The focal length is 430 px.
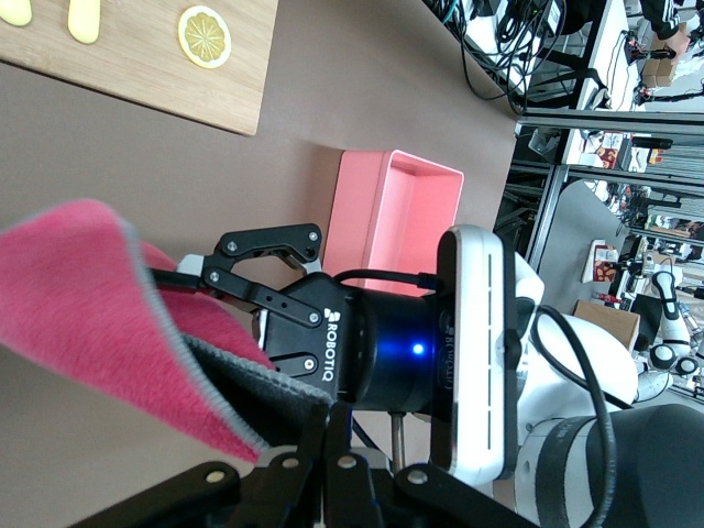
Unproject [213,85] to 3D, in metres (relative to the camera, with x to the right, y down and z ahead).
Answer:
(-0.160, -0.207, 0.479)

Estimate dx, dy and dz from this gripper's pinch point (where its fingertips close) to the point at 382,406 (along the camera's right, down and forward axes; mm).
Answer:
(27, 25, 105)

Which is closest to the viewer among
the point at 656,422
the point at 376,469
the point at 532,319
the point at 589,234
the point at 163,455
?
the point at 376,469

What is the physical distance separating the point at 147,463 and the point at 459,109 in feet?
2.840

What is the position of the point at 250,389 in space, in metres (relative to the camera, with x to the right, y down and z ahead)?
(-0.043, 0.049, 0.173)

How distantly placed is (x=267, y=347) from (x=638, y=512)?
194 mm

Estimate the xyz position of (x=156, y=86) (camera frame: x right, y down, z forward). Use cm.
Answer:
(-20.3, -18.7, 43.3)

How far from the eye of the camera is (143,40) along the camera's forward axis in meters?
0.412

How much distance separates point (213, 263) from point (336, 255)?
0.457 meters

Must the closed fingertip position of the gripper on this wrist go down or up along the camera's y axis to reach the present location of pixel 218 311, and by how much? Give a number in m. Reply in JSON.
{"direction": "up", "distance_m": 0.039}

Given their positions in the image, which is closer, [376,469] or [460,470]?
[376,469]

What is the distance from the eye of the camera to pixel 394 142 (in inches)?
30.66

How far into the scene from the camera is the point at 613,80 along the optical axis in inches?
76.15

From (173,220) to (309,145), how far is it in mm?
231

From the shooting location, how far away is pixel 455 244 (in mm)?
256

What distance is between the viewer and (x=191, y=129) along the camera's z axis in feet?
1.572

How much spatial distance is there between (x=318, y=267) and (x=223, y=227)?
0.308 metres

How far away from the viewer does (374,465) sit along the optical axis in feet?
0.411

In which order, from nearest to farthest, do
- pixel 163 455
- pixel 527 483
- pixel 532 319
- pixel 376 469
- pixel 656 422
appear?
1. pixel 376 469
2. pixel 656 422
3. pixel 527 483
4. pixel 532 319
5. pixel 163 455

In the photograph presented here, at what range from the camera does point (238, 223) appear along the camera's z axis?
561 millimetres

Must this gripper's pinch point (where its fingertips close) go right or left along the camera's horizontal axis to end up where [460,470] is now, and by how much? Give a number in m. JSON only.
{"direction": "right", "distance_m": 0.064}

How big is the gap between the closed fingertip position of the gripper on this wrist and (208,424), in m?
0.047

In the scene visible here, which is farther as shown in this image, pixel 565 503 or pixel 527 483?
pixel 527 483

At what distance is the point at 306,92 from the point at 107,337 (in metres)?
0.491

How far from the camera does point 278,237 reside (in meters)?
0.260

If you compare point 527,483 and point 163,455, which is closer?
point 527,483

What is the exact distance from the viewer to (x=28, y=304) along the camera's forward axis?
0.650 feet
